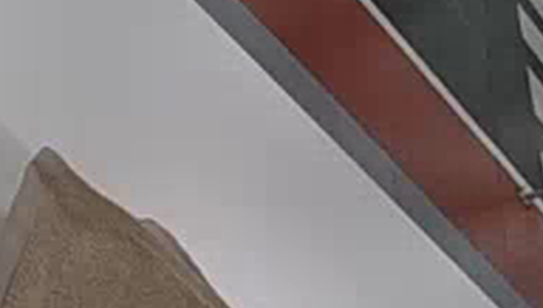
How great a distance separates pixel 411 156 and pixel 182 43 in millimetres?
2505

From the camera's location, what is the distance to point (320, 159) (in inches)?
22.42

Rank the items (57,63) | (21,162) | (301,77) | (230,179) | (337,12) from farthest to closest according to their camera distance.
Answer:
1. (337,12)
2. (301,77)
3. (230,179)
4. (57,63)
5. (21,162)

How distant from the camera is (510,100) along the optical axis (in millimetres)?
4329

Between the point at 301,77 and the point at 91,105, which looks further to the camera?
the point at 301,77

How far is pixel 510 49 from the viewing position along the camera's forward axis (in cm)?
489.1

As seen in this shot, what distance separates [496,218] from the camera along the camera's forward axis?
3329 mm

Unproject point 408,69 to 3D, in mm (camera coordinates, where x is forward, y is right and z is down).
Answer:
(3291, 660, -421)

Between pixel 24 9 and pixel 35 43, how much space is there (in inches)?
0.99

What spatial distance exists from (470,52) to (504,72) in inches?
19.46

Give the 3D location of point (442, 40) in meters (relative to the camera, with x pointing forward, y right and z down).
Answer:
(3.854, 0.957, -0.651)

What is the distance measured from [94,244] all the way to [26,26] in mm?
154

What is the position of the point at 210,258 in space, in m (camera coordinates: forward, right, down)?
(0.410, -0.041, 0.070)

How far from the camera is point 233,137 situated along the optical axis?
1.593 feet

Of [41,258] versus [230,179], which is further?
[230,179]

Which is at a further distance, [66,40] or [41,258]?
[66,40]

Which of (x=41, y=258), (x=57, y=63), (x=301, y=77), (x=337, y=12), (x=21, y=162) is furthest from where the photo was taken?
(x=337, y=12)

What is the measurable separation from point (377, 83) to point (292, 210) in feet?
8.204

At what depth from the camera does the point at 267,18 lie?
2.424m

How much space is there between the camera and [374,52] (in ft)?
10.059

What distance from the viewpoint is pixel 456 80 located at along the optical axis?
3730 millimetres

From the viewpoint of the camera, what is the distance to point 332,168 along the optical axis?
577 mm

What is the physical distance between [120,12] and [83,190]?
7.17 inches
